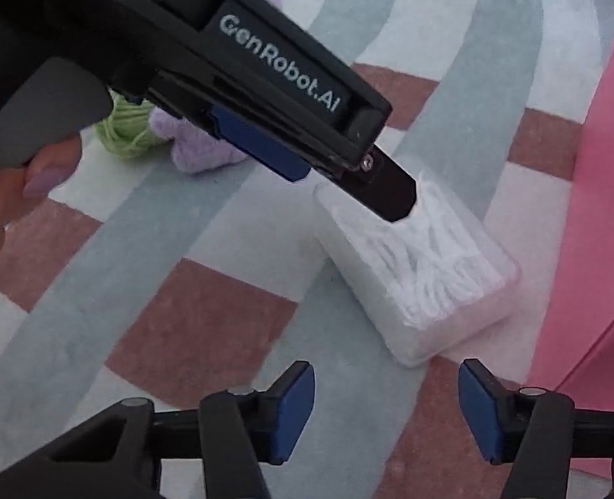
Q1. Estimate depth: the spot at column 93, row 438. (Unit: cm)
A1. 7.6 centimetres

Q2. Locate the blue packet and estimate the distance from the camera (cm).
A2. I can't answer that: there isn't a blue packet in the photo.

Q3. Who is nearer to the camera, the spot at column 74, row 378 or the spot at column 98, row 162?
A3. The spot at column 74, row 378

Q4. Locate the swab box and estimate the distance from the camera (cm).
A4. column 425, row 279, 18.9 centimetres

